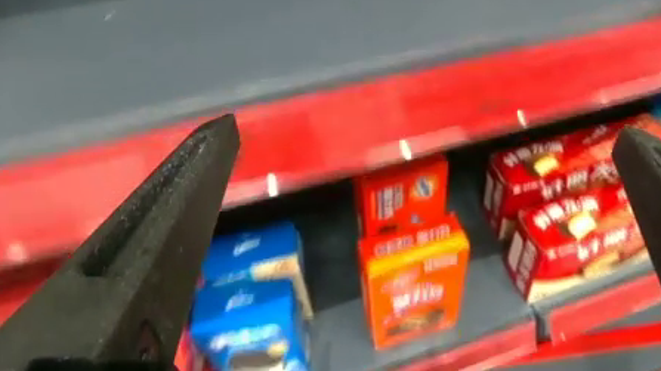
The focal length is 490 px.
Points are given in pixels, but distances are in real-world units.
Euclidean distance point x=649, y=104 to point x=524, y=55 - 53 centimeters
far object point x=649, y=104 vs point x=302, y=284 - Point x=649, y=104
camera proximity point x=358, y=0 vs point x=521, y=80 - Point x=521, y=80
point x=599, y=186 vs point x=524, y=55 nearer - Point x=524, y=55
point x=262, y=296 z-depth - 48 centimeters
